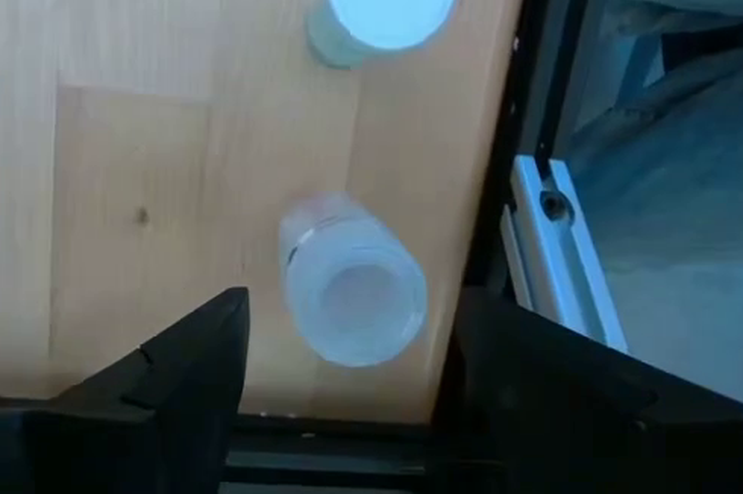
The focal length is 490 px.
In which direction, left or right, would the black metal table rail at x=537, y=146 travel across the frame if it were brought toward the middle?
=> left
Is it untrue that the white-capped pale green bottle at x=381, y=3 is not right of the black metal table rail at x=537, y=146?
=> no
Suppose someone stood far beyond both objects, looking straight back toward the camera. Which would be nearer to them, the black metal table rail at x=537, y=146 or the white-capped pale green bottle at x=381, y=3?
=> the black metal table rail
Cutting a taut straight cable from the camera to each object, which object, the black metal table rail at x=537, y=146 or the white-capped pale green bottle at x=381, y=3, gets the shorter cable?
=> the white-capped pale green bottle
